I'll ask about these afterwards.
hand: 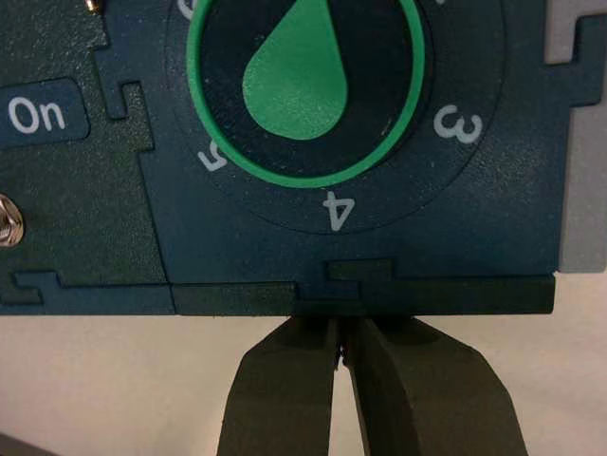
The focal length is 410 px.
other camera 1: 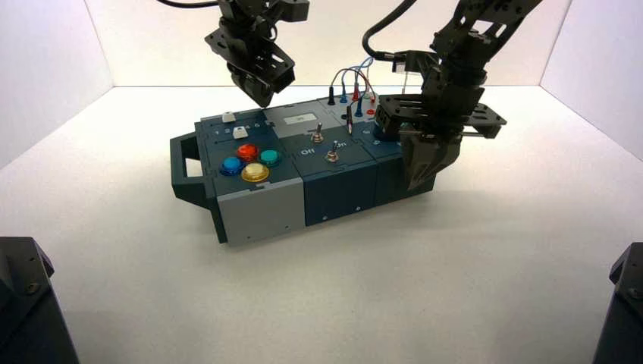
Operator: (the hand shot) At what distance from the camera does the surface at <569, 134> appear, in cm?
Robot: 7.9 cm
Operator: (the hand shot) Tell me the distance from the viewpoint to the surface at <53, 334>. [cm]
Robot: 26.0 cm
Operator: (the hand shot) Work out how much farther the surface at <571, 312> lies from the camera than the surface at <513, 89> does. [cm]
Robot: 10.3 cm
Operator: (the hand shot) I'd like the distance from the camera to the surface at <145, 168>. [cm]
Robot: 9.8 cm
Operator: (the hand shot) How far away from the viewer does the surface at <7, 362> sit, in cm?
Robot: 27.8 cm
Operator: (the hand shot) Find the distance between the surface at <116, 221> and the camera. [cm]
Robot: 10.5 cm
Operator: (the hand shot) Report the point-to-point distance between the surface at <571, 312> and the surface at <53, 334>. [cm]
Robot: 29.4 cm
